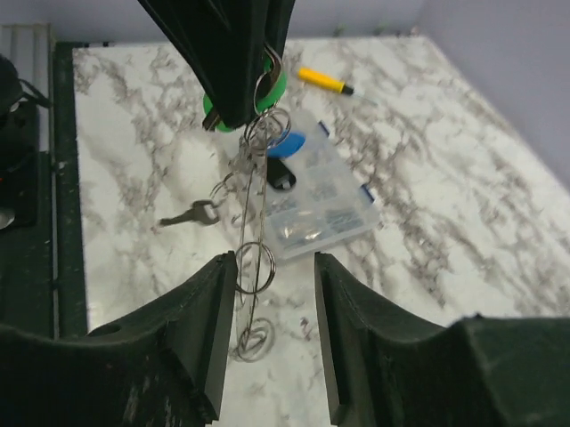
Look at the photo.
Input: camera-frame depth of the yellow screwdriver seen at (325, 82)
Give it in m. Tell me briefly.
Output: Maybe 0.592 m.
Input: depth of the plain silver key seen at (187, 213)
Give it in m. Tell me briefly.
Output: Maybe 0.425 m.
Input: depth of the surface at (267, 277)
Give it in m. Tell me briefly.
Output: Maybe 0.399 m.
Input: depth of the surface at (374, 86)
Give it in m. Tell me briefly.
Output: Maybe 0.633 m.
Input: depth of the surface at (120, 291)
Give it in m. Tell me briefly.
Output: Maybe 0.362 m.
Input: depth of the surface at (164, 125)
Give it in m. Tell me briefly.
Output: Maybe 0.496 m.
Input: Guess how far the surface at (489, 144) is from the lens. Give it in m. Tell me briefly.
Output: The depth is 0.601 m.
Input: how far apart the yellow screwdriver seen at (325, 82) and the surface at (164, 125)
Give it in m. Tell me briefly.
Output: Just about 0.277 m.
